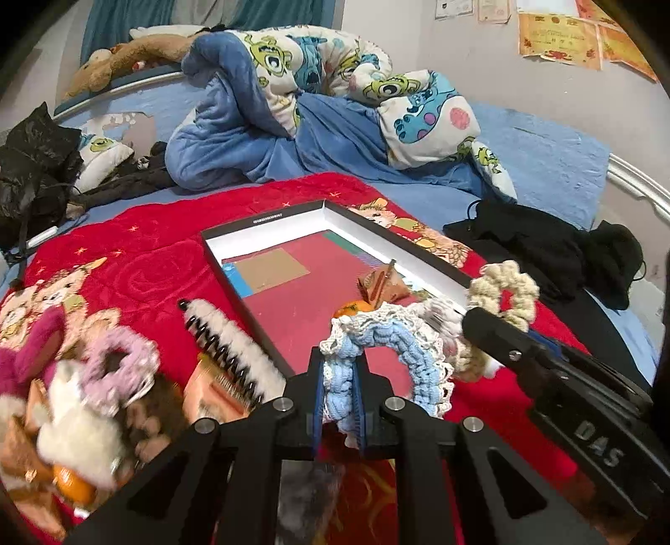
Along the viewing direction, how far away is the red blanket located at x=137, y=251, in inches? 13.3 inches
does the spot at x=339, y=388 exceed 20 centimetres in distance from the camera No
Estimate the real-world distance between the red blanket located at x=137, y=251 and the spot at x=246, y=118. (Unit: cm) 50.9 centimetres
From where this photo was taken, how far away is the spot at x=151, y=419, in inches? 3.5 inches
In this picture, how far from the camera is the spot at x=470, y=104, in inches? 30.8 inches
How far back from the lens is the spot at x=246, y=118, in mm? 598 millimetres
